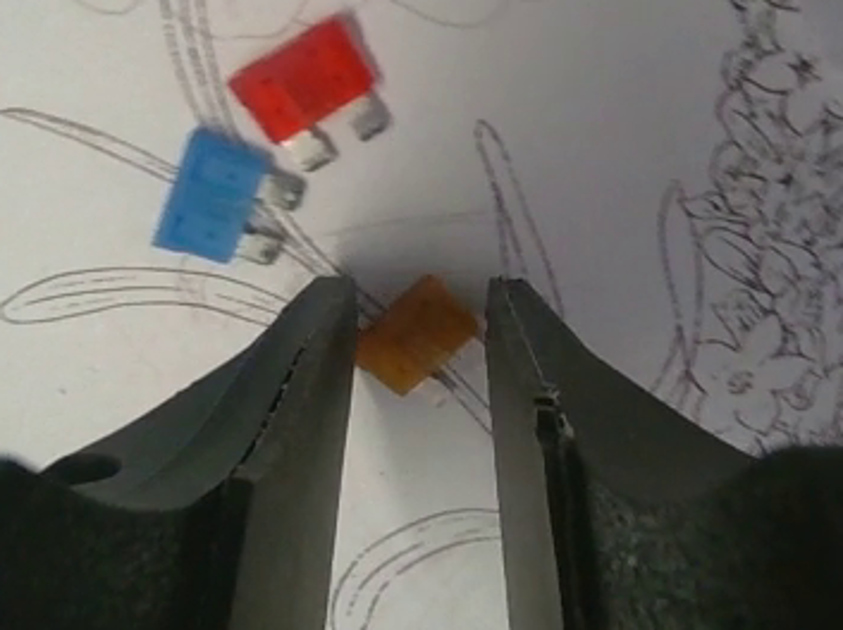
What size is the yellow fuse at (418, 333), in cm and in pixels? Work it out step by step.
Physical span ≈ 1.8 cm
Edge pixels: (375, 374), (456, 299)
Span in pixels = √((456 - 375)² + (374 - 299)²) = 110 px
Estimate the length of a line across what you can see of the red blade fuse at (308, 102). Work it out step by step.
Physical span ≈ 1.9 cm
Edge pixels: (263, 129), (372, 64)
Span in pixels = √((372 - 263)² + (129 - 64)²) = 127 px
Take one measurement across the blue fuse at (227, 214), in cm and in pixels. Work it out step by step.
Physical span ≈ 1.9 cm
Edge pixels: (212, 258), (252, 146)
Span in pixels = √((252 - 212)² + (258 - 146)²) = 119 px
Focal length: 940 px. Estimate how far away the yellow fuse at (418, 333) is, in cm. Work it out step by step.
Distance = focal length · physical span / span in pixels = 940 · 1.8 / 110 = 15.4 cm
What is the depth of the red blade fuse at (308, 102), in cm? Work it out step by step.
Distance = focal length · physical span / span in pixels = 940 · 1.9 / 127 = 14.1 cm
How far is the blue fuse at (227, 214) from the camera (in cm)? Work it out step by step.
Distance = focal length · physical span / span in pixels = 940 · 1.9 / 119 = 15.0 cm
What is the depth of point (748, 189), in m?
0.150
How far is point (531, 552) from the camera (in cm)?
8.8
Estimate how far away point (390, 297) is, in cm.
15.4
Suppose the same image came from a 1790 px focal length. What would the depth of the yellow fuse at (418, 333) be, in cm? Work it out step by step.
Distance = focal length · physical span / span in pixels = 1790 · 1.8 / 110 = 29.3 cm
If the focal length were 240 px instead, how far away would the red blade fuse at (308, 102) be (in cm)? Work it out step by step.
Distance = focal length · physical span / span in pixels = 240 · 1.9 / 127 = 3.6 cm
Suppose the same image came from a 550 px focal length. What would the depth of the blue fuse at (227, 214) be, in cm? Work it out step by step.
Distance = focal length · physical span / span in pixels = 550 · 1.9 / 119 = 8.8 cm
